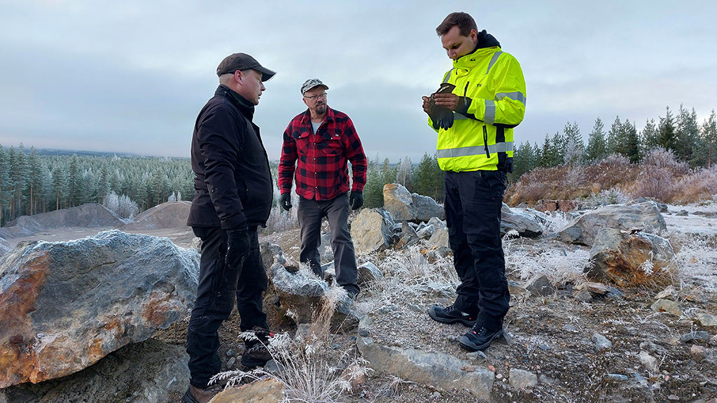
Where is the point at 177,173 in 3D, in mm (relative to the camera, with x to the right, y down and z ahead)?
(-10168, -1593, 20047)

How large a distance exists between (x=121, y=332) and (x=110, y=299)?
0.26 meters

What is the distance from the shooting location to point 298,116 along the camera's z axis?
423cm

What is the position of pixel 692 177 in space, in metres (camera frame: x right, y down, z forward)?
(13.09, -0.95, 13.97)

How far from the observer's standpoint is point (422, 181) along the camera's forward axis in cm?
3506

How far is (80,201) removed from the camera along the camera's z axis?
1221 cm

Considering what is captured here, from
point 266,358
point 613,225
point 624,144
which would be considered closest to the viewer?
point 266,358

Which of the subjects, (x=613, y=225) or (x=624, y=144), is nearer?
(x=613, y=225)

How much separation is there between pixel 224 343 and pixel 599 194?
1462 cm

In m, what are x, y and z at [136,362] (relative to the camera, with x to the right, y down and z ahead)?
(-1.64, 1.19, 2.64)

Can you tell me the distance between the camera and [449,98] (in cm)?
241

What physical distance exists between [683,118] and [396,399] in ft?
181

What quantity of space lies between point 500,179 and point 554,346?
1.26 m

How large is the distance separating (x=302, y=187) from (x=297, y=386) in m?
2.38

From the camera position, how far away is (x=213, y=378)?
217 cm

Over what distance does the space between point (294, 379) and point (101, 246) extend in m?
1.85

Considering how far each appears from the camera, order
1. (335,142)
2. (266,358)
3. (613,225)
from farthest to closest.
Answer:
1. (613,225)
2. (335,142)
3. (266,358)

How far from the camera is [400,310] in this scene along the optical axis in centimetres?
325

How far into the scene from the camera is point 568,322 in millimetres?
2912

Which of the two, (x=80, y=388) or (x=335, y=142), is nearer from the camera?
(x=80, y=388)

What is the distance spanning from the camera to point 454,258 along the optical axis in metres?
2.85

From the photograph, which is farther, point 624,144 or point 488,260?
point 624,144

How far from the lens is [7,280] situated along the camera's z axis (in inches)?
92.8
